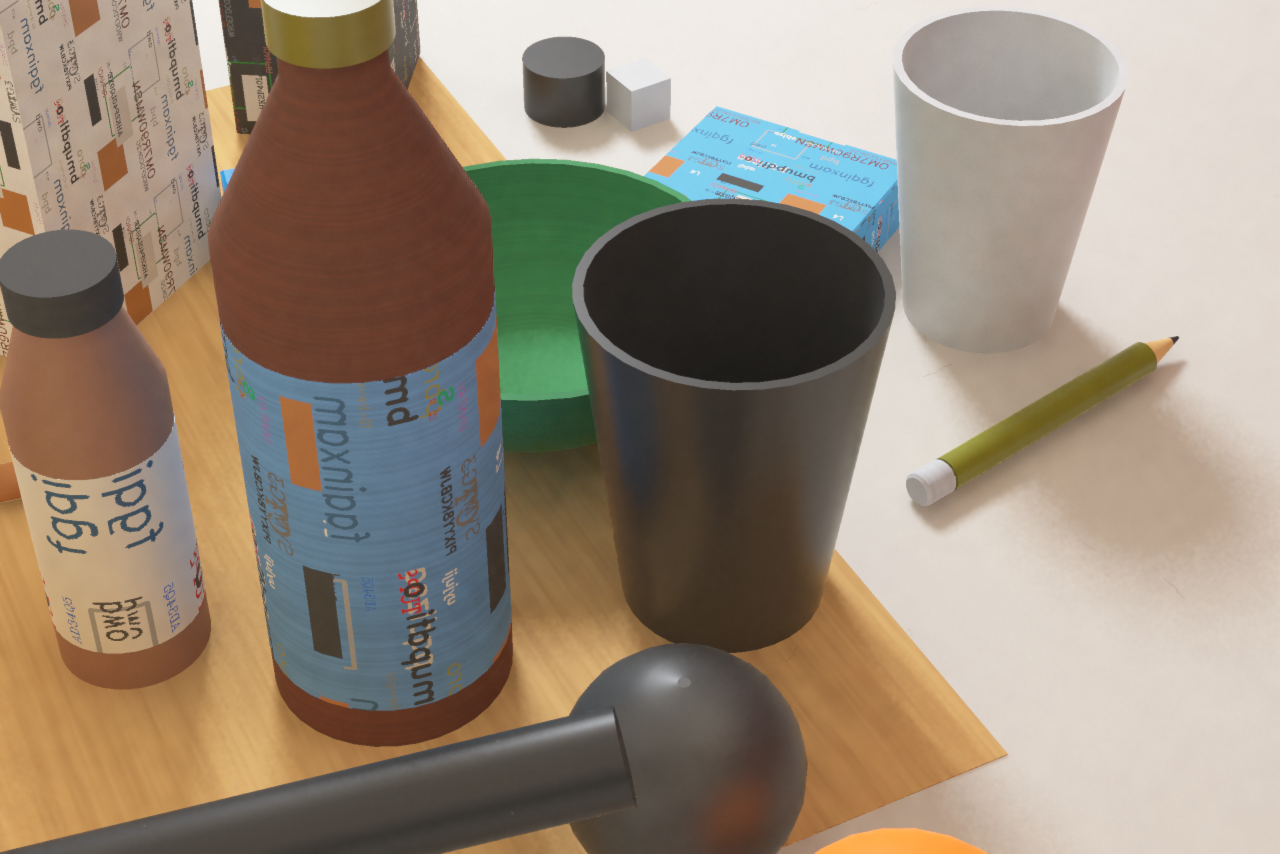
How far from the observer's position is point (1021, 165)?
0.68 m

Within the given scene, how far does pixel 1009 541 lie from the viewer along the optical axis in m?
0.66

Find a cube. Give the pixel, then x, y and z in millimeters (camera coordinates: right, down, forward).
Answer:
(638, 94), at (-1, -131, 838)

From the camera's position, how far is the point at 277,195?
0.50m

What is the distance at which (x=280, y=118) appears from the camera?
19.46 inches

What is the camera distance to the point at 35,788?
586 mm

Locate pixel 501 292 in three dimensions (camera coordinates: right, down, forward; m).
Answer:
(-0.049, -0.047, 0.747)

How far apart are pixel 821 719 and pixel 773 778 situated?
0.270ft

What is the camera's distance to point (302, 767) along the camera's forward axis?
23.31 inches

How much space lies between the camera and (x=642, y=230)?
1.988 ft

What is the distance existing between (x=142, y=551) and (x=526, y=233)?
8.54 inches

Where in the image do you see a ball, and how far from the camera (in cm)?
(698, 755), 51.9 cm

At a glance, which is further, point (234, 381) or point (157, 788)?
point (157, 788)

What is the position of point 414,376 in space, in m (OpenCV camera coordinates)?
(-0.055, -0.012, 0.518)

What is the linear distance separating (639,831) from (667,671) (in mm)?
40

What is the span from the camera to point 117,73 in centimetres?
69.4

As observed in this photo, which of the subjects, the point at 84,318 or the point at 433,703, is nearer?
the point at 84,318

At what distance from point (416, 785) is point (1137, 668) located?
268mm
